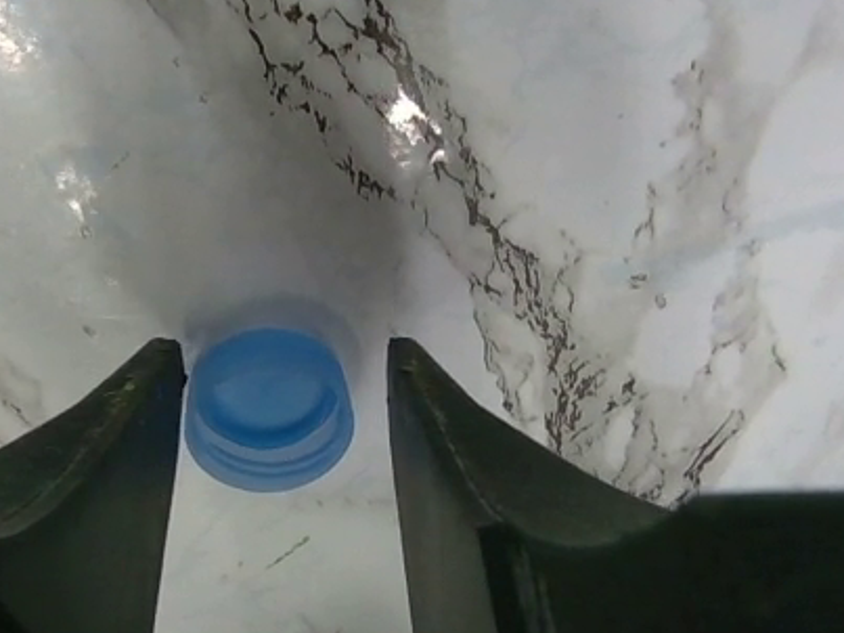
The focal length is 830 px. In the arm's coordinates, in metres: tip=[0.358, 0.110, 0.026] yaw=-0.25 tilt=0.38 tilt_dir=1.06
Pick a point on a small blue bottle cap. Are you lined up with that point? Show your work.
Small blue bottle cap: at (271, 403)
Where the gripper would land: (277, 324)
Error right in the picture ≈ -0.002 m
Error up in the picture ≈ -0.017 m
Picture right, in the arm's axes = (cos(yaw), sin(yaw)) = (cos(-0.25), sin(-0.25)) = (0.969, -0.247)
Picture up, in the arm's axes = (-sin(yaw), cos(yaw)) = (0.247, 0.969)
Move = error right * picture right + error up * picture up = -0.002 * (0.969, -0.247) + (-0.017) * (0.247, 0.969) = (-0.006, -0.016) m
New position = tip + move = (0.358, 0.110) + (-0.006, -0.016) = (0.352, 0.094) m
Length of the move = sqrt((-0.006)^2 + (-0.016)^2) = 0.017 m
Lined up (within 0.02 m)? 0.017 < 0.02, so yes
